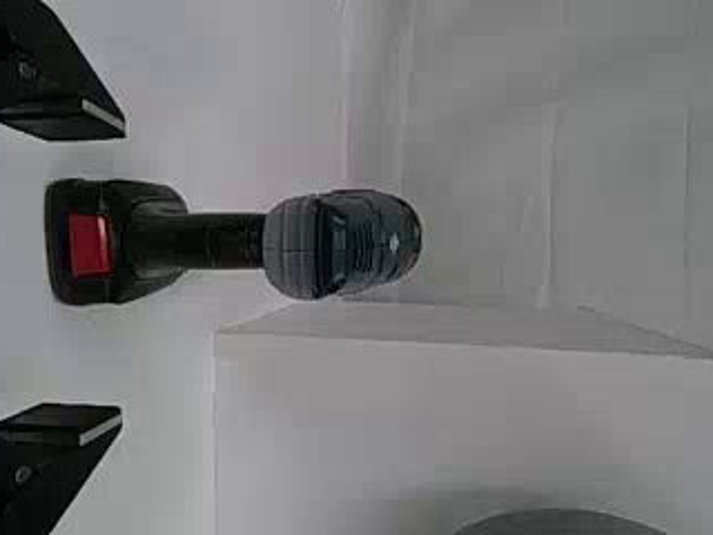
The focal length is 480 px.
**Question:** Which sits further from the lens, point column 694, row 395 or point column 226, row 148? Answer in JSON.
**Answer:** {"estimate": "point column 226, row 148"}

**Question:** Which sits further from the lens, point column 584, row 188 or point column 558, row 467? Answer in JSON.
**Answer:** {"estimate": "point column 584, row 188"}

**Question:** Which sits further from the lens, point column 36, row 248 or point column 535, row 88? Answer in JSON.
**Answer:** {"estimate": "point column 535, row 88"}

**Question:** What's the distance to point column 573, row 83 from the camera position, in mm? No need to be exact. Answer in JSON.
**Answer:** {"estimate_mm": 912}

**Question:** What's the distance between point column 694, row 395 and point column 558, row 467, in mm? No need to be exact. Answer in JSON.
**Answer:** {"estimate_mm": 109}

**Question:** Point column 36, row 248 to point column 573, row 83, how far, in mm? No need to be exact. Answer in JSON.
**Answer:** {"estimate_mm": 948}

